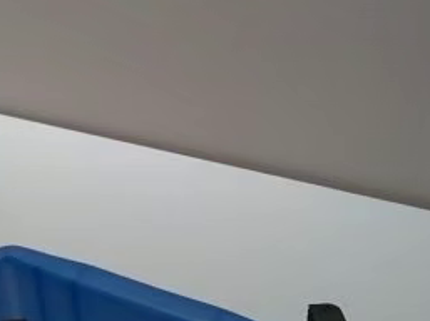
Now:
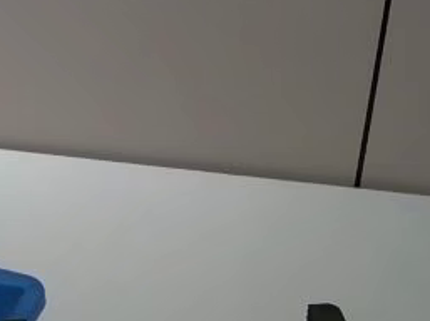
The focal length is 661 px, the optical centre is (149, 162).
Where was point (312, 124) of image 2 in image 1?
out of view
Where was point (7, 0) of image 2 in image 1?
[259, 12]
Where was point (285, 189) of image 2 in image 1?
out of view
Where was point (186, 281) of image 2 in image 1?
out of view
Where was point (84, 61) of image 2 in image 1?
[336, 83]
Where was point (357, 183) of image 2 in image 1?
out of view
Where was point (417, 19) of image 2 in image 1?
out of view
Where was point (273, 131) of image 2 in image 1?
out of view
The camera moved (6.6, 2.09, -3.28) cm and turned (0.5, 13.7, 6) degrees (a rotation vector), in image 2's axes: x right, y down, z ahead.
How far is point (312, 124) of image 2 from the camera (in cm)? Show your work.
In image 1: out of view, so can't triangulate
Depth ≈ 52.1 cm
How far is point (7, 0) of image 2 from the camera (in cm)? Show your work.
In image 1: (259, 12)
Lens distortion: small
With the camera's turn undone = (259, 12) rotated by (-0.5, -13.7, -6) degrees = (84, 17)
Shift in x = 84 - 7 = 77 px
Pixels from centre = 84 - 149 = -65 px
Depth = (focal length · move right - pixels from centre · move ahead) / shift = (661 · 6.6 - (-65) · (-3.28)) / 77 = (4362.6 - 213.2) / 77 = 4149.4 / 77 = 53.9 cm
